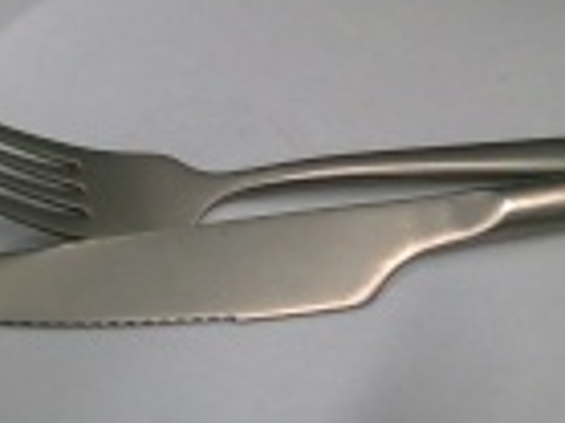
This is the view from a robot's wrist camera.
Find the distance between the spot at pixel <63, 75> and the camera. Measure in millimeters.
194 mm
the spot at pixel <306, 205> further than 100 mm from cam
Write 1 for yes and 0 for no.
1
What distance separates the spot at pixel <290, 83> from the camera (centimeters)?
21 cm
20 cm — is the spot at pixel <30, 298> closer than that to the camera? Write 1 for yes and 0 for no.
1
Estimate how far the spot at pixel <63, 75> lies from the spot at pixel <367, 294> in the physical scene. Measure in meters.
0.08 m
